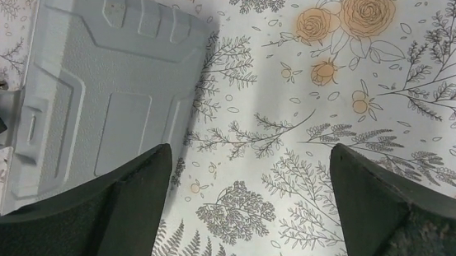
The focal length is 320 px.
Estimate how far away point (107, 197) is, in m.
0.086
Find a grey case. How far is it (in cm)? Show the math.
Location: (117, 56)
Edges: (21, 89), (184, 132)
Span in the image = sqrt((184 - 21)**2 + (132 - 89)**2) = 169 px
Real span ~ 12.3 cm
Depth = focal length * real span / span in the image = 320 * 12.3 / 169 = 23.3 cm
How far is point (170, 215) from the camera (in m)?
0.310
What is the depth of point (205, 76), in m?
0.292
